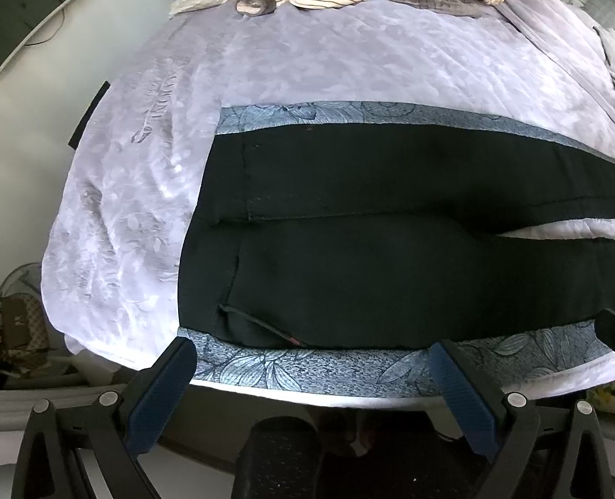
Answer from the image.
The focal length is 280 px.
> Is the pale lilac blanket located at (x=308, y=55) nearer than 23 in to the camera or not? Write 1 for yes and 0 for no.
1
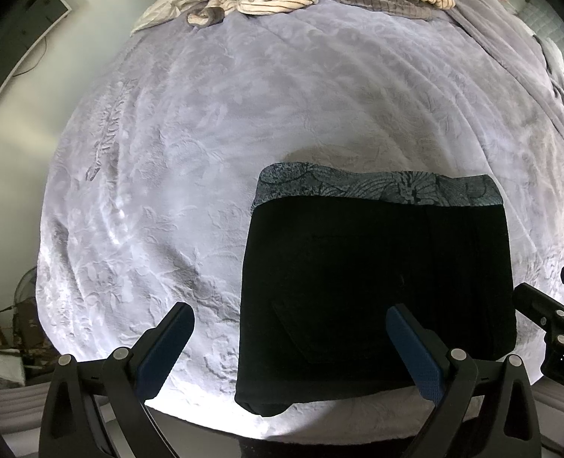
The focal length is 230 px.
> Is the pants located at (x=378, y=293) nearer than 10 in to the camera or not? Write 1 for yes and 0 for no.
1
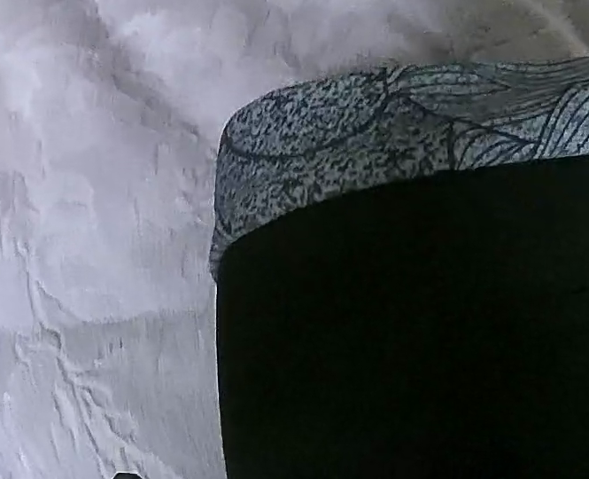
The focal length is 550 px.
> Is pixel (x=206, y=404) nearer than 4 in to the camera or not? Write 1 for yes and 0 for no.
0
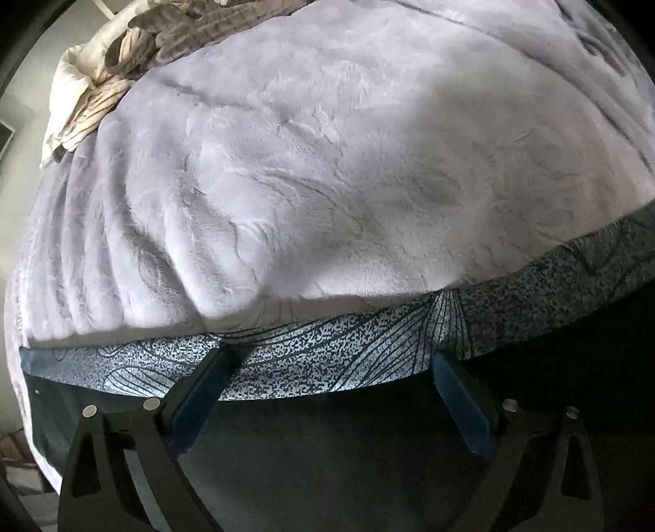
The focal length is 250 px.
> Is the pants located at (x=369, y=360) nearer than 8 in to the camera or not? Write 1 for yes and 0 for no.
1
